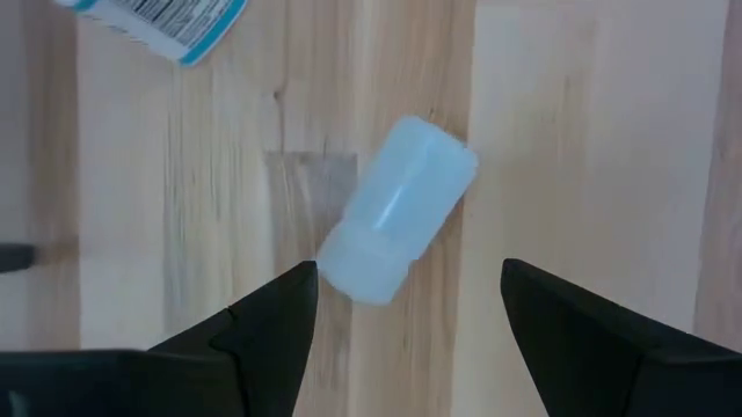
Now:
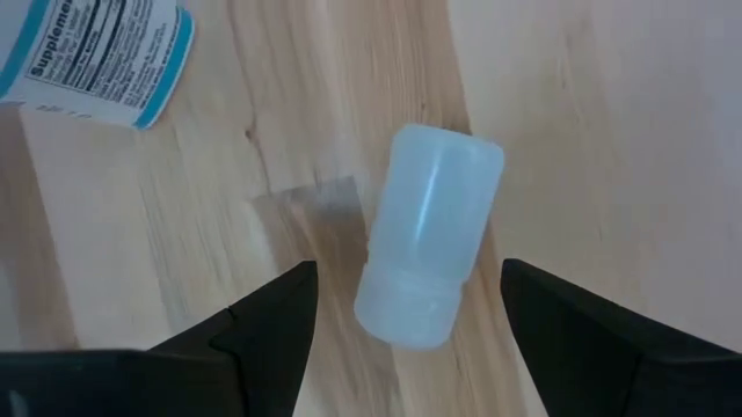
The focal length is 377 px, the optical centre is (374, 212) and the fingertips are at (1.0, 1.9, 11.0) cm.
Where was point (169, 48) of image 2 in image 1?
[228, 2]
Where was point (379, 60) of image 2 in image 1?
[405, 62]
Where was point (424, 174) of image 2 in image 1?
[407, 162]
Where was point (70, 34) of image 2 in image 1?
out of view
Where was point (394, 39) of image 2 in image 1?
[422, 48]
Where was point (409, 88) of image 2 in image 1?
[425, 92]
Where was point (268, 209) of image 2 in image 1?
[276, 164]
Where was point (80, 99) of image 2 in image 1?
[144, 27]
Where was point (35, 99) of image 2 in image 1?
[109, 18]
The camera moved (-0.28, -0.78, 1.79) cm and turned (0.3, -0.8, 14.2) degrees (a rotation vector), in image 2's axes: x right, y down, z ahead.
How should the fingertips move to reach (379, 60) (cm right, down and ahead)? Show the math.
In image 1: (405, 62)
Lens distortion: small
Corrected for the turn = (405, 62) rotated by (-0.3, 0.8, -14.2) degrees = (373, 61)
Shift in x = 373 - 379 = -6 px, too small to triangulate
Estimated depth ~ 13.2 cm
Right of the camera = (x - centre x) * depth / focal length = (379 - 374) * 13.2 / 377 = 0.2 cm
Down from the camera = (y - centre y) * depth / focal length = (60 - 212) * 13.2 / 377 = -5.3 cm
From the fingertips = (right, down, depth) - fingertips = (0.2, -5.3, 13.2) - (1.0, 1.9, 11.0) = (-0.8, -7.2, 2.2) cm
Between the fingers? no
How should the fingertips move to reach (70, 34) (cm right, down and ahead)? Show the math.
In image 1: out of view, so can't triangulate
Estimated depth ~ 9.6 cm
Right of the camera ~ -7.9 cm
Down from the camera ~ -4.6 cm
From the fingertips = (right, down, depth) - fingertips = (-7.9, -4.6, 9.6) - (1.0, 1.9, 11.0) = (-8.9, -6.5, -1.4) cm
Between the fingers? no
